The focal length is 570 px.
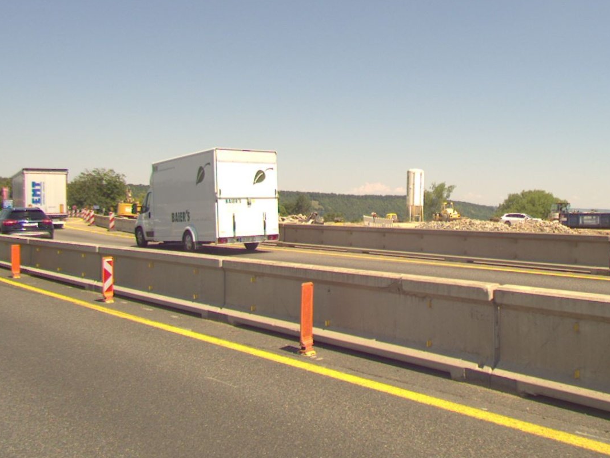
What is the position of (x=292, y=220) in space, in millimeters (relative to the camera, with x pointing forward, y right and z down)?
(17453, -346, -247)

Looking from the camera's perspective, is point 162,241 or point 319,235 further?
point 162,241

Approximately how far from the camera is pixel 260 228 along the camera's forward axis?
16750mm

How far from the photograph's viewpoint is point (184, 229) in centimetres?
1851

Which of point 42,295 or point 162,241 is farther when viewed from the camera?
point 162,241

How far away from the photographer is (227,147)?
16175mm

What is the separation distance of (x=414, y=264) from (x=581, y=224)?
1795 inches

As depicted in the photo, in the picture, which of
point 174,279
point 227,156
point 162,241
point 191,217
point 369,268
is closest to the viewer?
point 174,279

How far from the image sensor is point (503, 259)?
1294cm

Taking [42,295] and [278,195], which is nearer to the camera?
[42,295]

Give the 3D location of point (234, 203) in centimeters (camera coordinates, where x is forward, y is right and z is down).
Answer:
(1627, -193, -70)

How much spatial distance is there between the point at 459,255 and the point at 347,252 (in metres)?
4.72

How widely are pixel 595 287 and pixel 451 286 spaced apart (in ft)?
8.29

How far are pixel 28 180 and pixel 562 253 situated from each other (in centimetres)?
3623

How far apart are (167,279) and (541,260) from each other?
8002mm

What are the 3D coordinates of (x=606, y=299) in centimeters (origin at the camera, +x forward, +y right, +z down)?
(821, 457, 104)

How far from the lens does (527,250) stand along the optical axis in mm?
12443

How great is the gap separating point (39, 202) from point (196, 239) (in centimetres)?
2619

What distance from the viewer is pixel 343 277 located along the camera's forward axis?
11.9m

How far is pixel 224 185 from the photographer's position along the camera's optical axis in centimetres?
1638

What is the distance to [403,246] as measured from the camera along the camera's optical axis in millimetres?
15675

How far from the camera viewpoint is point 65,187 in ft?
132

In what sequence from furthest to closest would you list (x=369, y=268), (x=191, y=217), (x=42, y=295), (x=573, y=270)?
(x=191, y=217)
(x=369, y=268)
(x=573, y=270)
(x=42, y=295)
